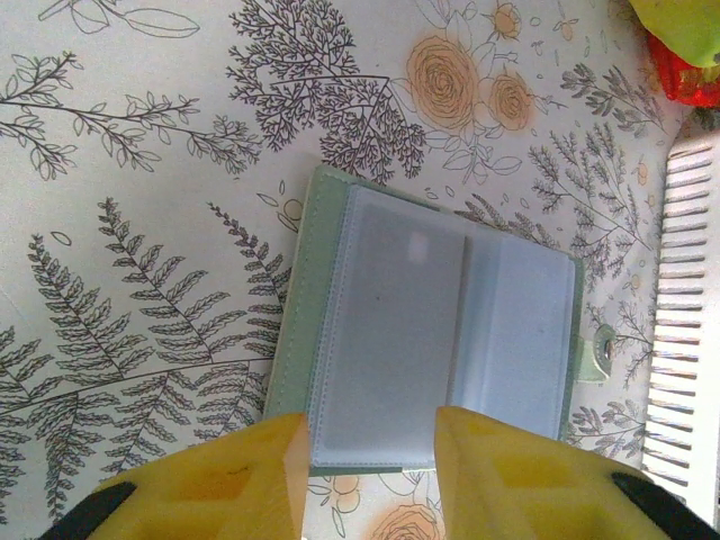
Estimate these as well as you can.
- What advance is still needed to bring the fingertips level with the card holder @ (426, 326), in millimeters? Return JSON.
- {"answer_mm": 72}
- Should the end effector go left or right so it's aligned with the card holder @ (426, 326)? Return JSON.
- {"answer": "right"}
